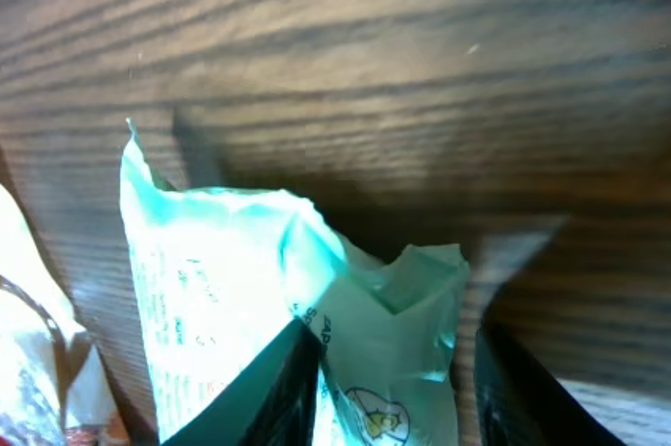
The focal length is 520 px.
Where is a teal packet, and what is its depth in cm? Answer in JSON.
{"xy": [242, 261], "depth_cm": 9.2}
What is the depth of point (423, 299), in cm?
8.4
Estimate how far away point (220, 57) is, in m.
0.101
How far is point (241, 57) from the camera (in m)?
0.098
